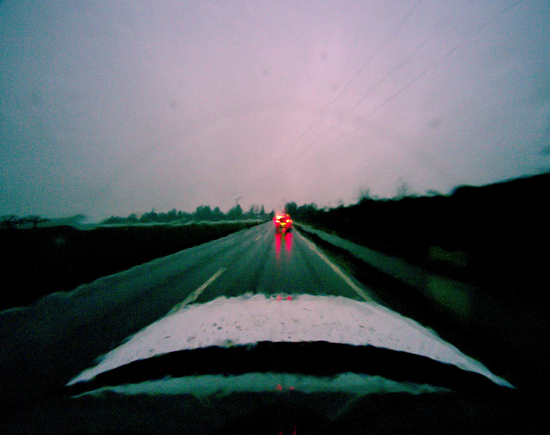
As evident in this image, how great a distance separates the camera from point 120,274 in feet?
21.6

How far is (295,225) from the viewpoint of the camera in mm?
22374

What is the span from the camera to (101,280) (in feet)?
19.3

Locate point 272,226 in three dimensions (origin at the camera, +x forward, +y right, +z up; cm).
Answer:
(2235, -68, -108)

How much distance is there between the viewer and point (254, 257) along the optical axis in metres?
8.04

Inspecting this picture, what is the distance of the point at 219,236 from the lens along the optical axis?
66.7 feet

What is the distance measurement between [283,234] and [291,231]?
0.92 meters

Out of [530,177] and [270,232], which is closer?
[530,177]

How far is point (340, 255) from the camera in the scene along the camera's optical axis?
8688 millimetres

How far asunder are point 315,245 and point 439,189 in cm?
2039

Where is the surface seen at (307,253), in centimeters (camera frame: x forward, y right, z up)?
(852, 118, -153)

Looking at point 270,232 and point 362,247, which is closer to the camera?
point 362,247

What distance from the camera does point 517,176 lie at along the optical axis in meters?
14.0

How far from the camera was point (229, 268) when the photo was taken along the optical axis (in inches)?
252

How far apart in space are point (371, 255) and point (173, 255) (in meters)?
9.11

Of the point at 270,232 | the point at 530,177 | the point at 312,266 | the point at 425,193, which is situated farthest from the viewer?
the point at 425,193

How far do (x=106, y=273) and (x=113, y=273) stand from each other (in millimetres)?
504

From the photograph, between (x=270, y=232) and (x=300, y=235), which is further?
(x=270, y=232)

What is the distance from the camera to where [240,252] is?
30.7 feet

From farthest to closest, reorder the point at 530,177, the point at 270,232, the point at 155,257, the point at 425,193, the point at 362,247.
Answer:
the point at 425,193 > the point at 270,232 > the point at 530,177 > the point at 362,247 > the point at 155,257

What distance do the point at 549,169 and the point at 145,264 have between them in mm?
28279

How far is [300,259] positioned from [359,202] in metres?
39.2

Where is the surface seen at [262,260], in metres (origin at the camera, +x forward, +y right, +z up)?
(7.39, -0.57, -1.57)
